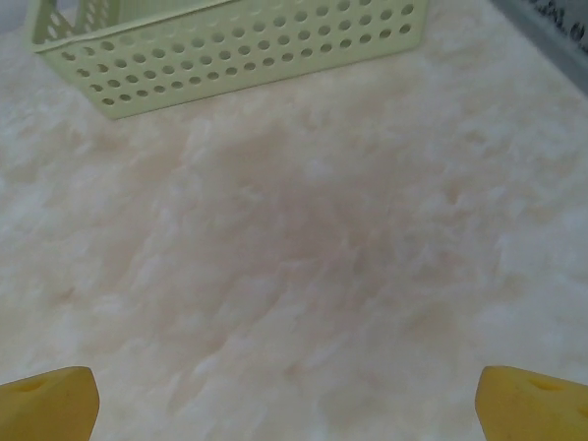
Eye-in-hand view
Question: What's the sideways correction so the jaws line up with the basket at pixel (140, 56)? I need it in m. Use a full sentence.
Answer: Seen from the wrist camera, the basket at pixel (140, 56) is offset from the fingertips by 0.104 m to the left.

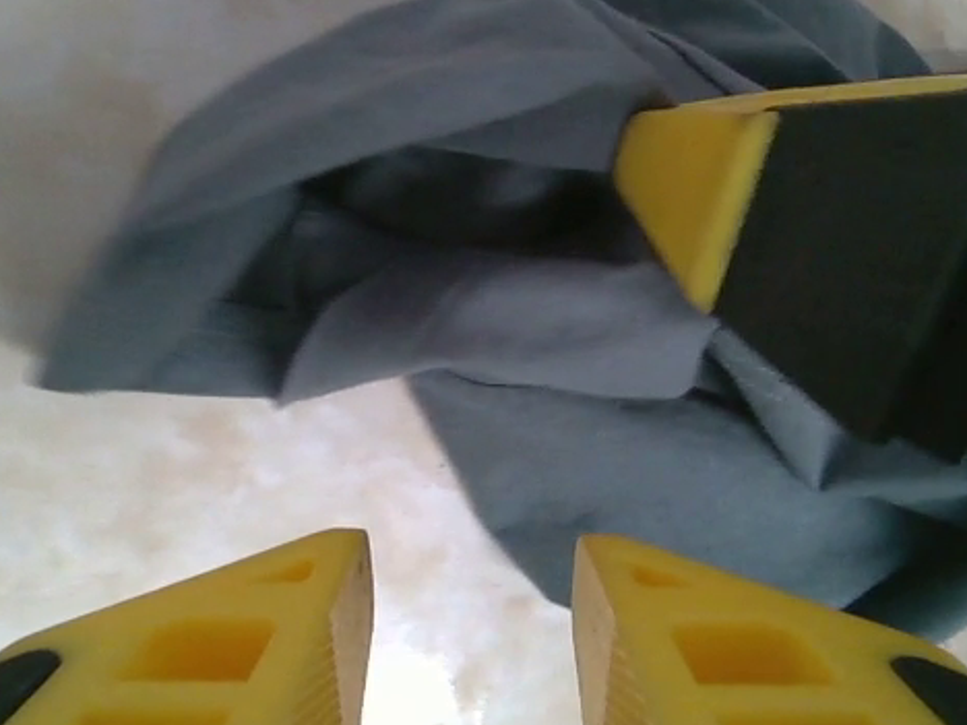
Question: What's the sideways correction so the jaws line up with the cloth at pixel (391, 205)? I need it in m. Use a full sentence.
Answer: Seen from the wrist camera, the cloth at pixel (391, 205) is offset from the fingertips by 0.019 m to the left.

